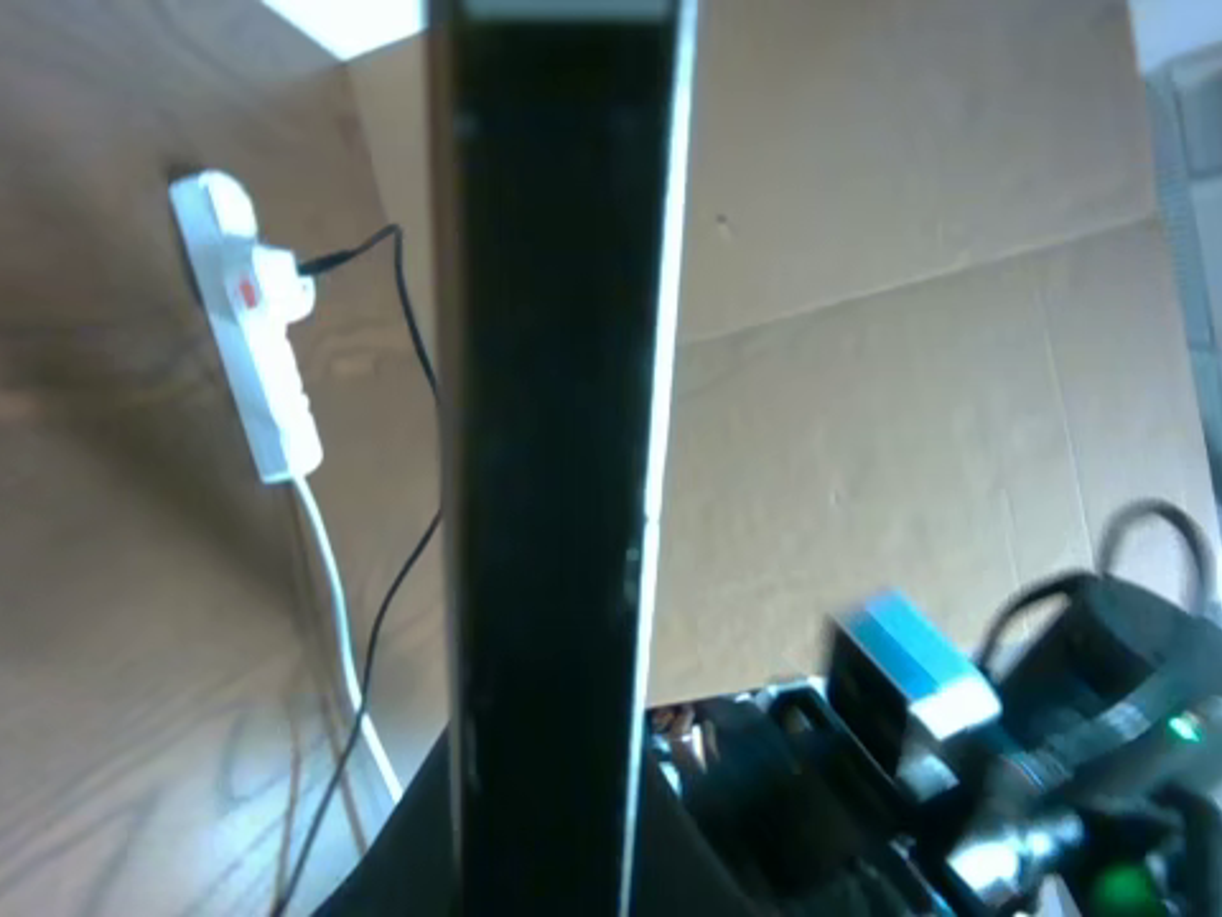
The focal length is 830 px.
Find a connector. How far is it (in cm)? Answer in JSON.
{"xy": [255, 291], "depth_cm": 51.8}
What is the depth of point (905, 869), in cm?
24.4
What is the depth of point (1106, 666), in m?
0.26
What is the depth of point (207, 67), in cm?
62.0
